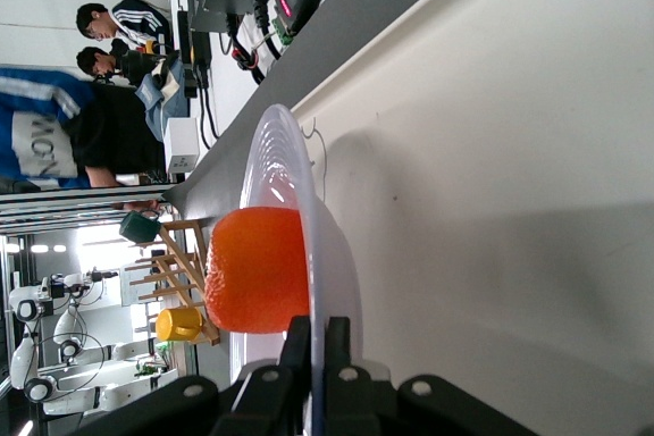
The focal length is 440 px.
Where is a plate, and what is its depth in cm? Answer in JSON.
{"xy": [277, 179], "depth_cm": 25.3}
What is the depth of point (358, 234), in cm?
27.6
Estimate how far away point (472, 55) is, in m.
0.177
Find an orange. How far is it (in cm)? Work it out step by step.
Position in the image: (258, 288)
Opposite edges: (257, 207), (257, 332)
Size in pixels = 332 - 207 = 125 px
True size ≈ 6.3 cm
Distance = focal length · true size / size in pixels = 440 · 6.3 / 125 = 22.2 cm
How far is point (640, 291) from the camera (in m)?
0.124
